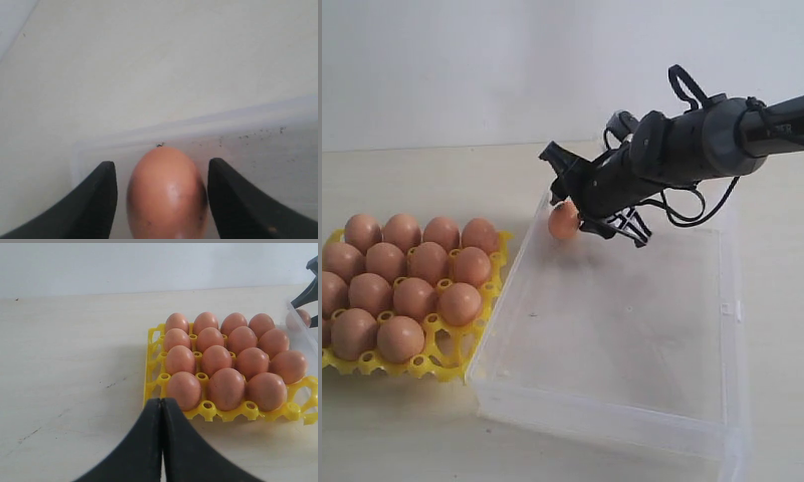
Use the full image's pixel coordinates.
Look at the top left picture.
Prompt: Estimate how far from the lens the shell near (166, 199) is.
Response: 10.5 centimetres.

